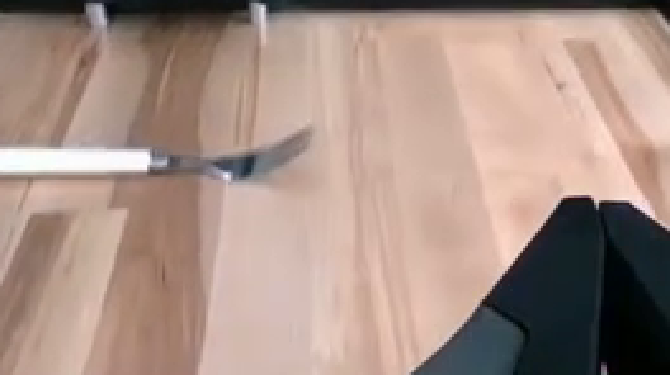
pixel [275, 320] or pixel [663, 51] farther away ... Pixel [663, 51]
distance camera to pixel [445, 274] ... 16 in
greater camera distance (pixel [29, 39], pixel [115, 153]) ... Pixel [29, 39]
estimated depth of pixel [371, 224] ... 17 in
